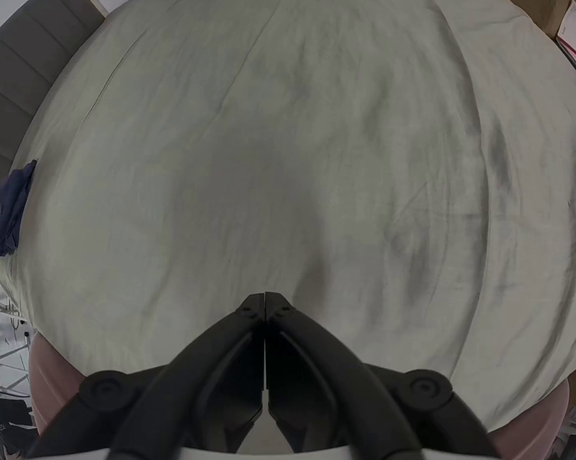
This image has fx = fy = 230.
- What's the camera depth reading for the surface at (309, 183)?
A) 147mm
B) 84mm
C) 257mm
D) 48mm
- A
- Checking: how far is the surface at (290, 329) from the surface at (309, 183)?
A) 186mm
B) 96mm
- B
- depth of the surface at (444, 151)
A) 135mm
B) 216mm
- A
- Tell me the distance from the camera to the surface at (179, 28).
A) 229mm
B) 114mm
C) 162mm
D) 81mm
- A
